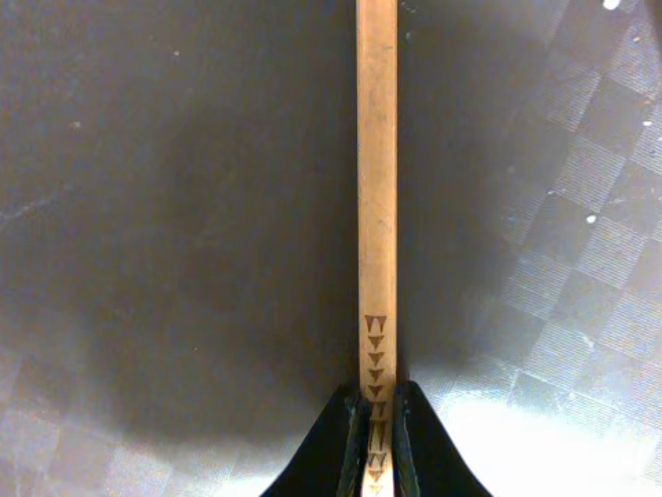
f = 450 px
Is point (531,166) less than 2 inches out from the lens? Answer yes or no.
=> no
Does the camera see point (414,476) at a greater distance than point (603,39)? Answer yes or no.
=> no
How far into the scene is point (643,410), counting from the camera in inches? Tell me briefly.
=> Point (643,410) sits 3.7 inches from the camera.
